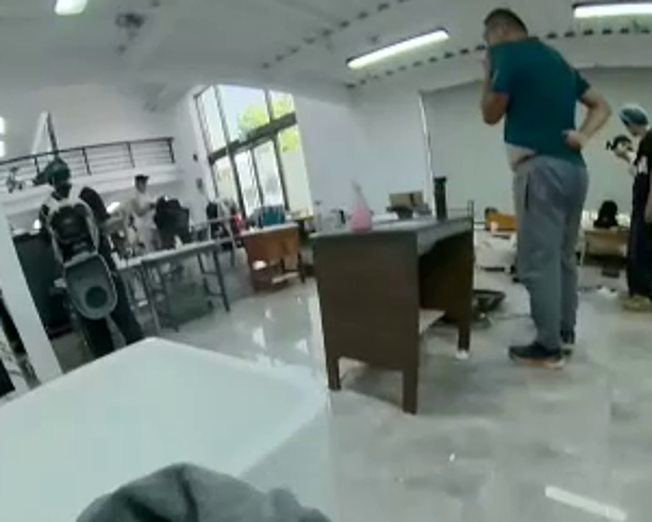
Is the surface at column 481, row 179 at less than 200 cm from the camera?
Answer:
Nope
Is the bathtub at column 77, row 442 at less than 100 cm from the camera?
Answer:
Yep
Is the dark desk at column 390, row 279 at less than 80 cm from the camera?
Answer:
Nope
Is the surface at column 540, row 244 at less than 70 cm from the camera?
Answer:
Nope
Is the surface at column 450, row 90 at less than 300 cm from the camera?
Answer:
Nope
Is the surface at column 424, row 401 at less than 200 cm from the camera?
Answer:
Yep
